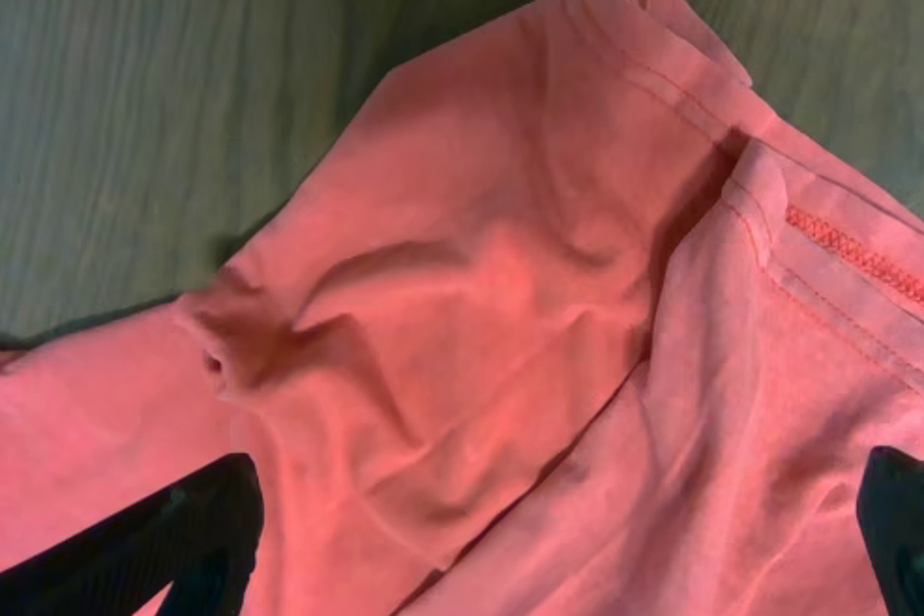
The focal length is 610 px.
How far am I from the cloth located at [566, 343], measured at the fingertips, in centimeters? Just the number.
12.0

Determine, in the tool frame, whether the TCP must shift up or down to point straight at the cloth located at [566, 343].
down

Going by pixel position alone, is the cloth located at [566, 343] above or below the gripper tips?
above

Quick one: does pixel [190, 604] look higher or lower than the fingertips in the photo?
lower

